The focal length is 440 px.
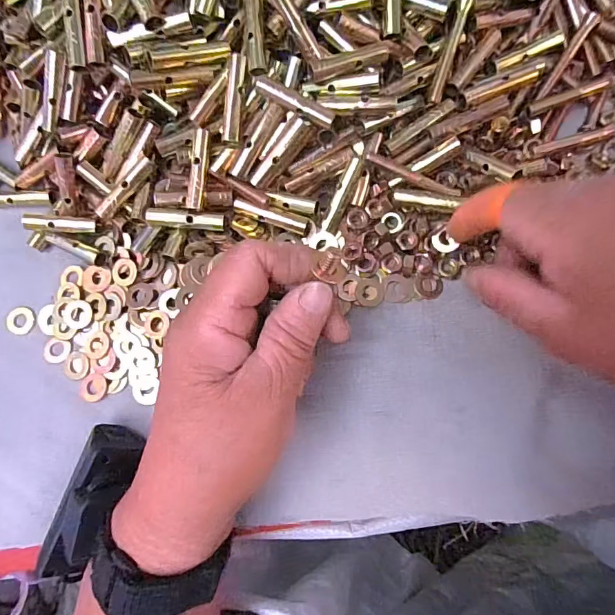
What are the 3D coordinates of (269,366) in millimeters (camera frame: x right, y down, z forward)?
(-15, 23, 176)

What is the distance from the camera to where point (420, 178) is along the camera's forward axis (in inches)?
9.51

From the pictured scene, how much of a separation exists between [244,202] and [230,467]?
144mm

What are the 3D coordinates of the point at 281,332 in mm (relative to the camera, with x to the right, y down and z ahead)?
(-10, 10, 182)

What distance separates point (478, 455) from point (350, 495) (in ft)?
0.230

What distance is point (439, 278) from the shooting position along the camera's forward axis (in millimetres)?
252

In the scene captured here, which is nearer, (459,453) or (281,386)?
(281,386)

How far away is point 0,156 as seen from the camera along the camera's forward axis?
28.7 cm

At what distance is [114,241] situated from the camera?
0.858 feet

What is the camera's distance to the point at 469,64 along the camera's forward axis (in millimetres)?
246

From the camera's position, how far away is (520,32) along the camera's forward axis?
0.260 meters

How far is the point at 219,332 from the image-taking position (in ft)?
0.567

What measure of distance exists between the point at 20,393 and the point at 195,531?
0.498 feet

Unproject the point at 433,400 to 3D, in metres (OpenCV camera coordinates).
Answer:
(0.068, 0.050, 0.239)

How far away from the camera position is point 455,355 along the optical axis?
243 millimetres

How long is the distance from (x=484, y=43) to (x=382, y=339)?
175 millimetres

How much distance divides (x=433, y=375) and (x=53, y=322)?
222 mm

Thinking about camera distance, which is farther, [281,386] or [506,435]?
[506,435]

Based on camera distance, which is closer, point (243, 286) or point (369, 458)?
point (243, 286)

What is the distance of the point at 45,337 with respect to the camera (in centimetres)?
26.2

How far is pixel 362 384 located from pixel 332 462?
45 mm
